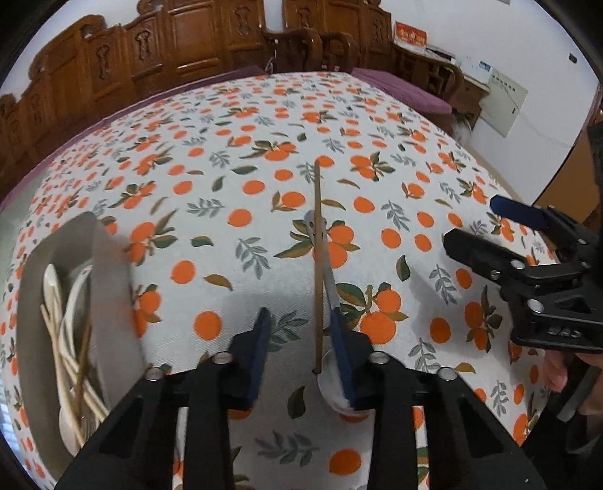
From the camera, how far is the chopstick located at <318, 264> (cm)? ~17.3 centimeters
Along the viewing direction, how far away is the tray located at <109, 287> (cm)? ~11.9 centimeters
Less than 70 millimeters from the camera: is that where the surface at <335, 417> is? no
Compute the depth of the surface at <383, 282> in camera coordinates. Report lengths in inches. ~6.7 inches
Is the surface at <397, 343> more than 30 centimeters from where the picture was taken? no
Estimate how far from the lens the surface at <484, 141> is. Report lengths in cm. ~110.7 centimeters
